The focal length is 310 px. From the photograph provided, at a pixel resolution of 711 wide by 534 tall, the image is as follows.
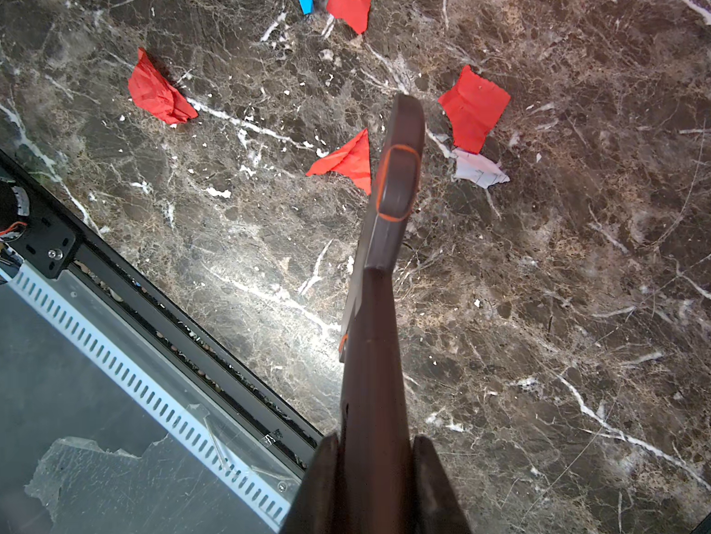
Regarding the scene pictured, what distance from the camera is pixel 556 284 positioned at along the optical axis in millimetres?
323

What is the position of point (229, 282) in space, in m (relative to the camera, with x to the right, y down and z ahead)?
(-0.151, 0.018, 0.388)

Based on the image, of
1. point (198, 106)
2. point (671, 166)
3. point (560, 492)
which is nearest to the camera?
point (671, 166)

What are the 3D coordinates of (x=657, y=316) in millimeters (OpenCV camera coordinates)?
(315, 48, 306)

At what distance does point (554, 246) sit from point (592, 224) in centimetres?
4.4

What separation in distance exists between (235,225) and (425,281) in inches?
9.18

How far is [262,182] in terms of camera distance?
1.238 feet

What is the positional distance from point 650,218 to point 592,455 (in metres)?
0.242

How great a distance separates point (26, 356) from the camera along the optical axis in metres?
0.438

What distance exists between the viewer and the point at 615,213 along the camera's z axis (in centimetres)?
31.2

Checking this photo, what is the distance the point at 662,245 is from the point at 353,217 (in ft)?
1.063

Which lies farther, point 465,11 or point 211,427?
point 211,427

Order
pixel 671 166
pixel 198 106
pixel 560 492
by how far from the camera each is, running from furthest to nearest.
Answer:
1. pixel 198 106
2. pixel 560 492
3. pixel 671 166

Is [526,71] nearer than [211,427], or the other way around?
[526,71]

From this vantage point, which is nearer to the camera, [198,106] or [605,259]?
[605,259]

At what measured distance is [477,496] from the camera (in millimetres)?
342

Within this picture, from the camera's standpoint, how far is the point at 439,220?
343 millimetres

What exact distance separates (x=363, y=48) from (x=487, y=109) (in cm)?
15.1

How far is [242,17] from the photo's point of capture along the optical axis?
37.6 cm

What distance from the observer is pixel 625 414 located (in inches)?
12.34

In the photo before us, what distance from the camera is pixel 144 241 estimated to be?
406mm

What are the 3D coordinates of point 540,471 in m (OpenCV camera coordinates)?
(0.206, 0.213, 0.330)

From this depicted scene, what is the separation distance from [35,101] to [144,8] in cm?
18.2
